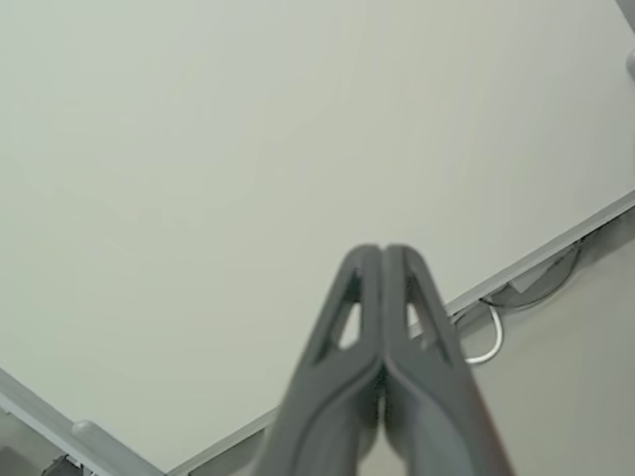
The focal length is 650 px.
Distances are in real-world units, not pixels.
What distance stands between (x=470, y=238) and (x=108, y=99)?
1.556ft

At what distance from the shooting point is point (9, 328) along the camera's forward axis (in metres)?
0.97

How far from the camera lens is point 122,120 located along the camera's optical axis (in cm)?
79.0

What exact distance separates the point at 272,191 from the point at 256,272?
12.5cm

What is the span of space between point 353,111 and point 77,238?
40.4 centimetres

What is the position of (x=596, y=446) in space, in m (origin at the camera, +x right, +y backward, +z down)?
(0.295, -0.659, 0.223)

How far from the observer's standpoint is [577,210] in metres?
0.80

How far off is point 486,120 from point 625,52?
0.567 feet

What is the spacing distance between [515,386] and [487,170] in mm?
278

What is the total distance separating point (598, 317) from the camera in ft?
2.56

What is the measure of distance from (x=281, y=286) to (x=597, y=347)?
41.7 centimetres

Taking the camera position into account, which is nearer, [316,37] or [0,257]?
[316,37]

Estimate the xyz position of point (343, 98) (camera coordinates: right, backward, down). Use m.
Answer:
(0.030, -0.752, -0.163)

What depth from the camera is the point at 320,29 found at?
714 mm

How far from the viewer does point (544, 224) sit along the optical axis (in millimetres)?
814

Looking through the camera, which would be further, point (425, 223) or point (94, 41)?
point (425, 223)

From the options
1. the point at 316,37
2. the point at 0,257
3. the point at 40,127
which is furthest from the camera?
the point at 0,257

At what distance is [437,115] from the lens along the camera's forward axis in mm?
752

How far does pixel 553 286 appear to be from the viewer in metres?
0.88

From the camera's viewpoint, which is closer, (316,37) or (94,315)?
(316,37)

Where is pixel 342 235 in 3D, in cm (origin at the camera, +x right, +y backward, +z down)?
(3.2, -84.2, -0.3)

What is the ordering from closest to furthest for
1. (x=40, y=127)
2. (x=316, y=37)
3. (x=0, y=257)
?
(x=316, y=37)
(x=40, y=127)
(x=0, y=257)

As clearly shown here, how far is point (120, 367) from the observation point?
0.99 metres
